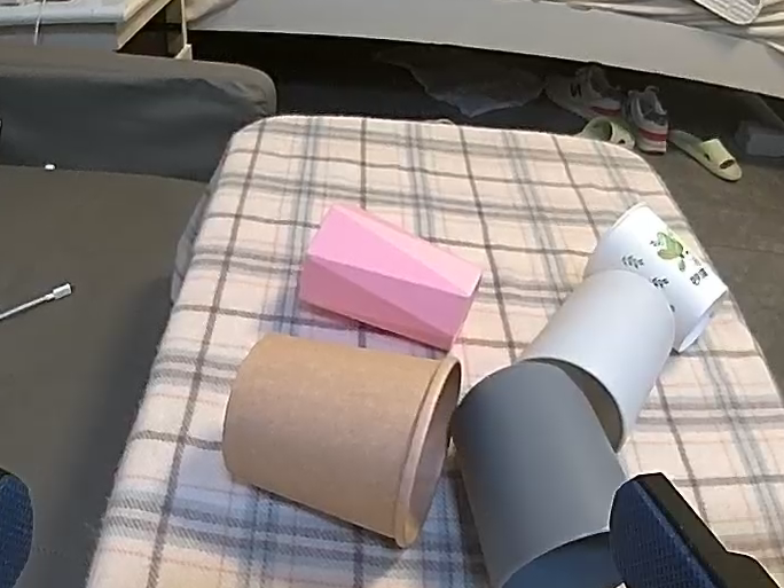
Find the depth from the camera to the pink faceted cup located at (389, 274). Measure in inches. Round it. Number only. 16
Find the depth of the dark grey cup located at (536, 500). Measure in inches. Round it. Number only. 10
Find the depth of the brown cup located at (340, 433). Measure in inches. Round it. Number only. 11
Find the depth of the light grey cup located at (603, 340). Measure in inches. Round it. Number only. 13
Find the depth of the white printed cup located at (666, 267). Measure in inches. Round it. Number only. 16
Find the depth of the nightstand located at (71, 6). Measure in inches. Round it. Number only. 43
